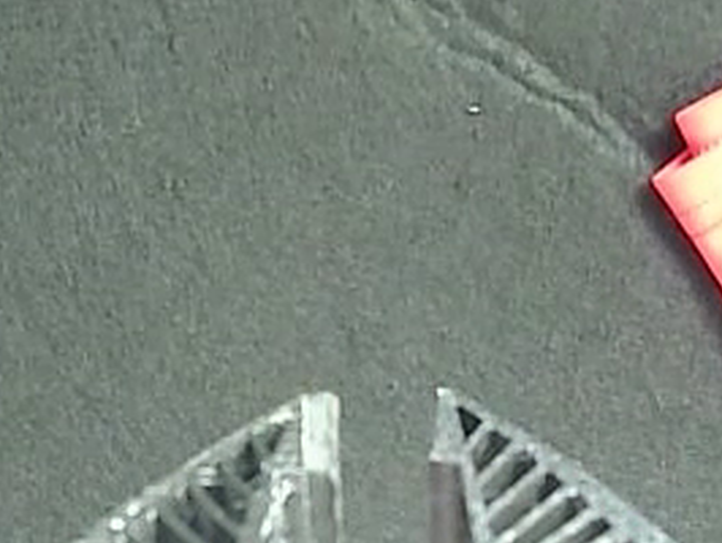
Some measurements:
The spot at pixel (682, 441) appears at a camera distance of 12.9 in.
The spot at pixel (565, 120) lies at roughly 13.4 in from the camera.
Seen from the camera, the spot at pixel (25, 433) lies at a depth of 14.2 in.
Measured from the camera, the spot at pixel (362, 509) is 13.2 in away.
